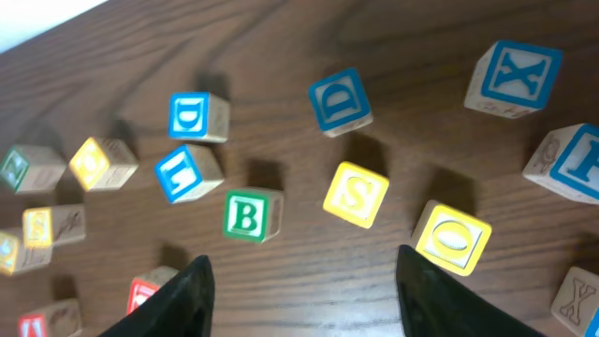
Q: Sideways distance, fingertips to the yellow end cube located at (38, 234)? Use centimetres. Round it.
A: left: 21 cm
Q: How much does the wrist need to advance for the fingertips to be even with the green block located at (253, 204)? Use centimetres. Round it.
A: 9 cm
Q: What's the along-axis gap between the gripper tips and the yellow end cube located at (38, 234)? Use centimetres. Round it.
A: 13 cm
Q: What side-to-side motion aligns the claw with the green block located at (253, 204)? Use centimetres. Round it.
A: left: 3 cm
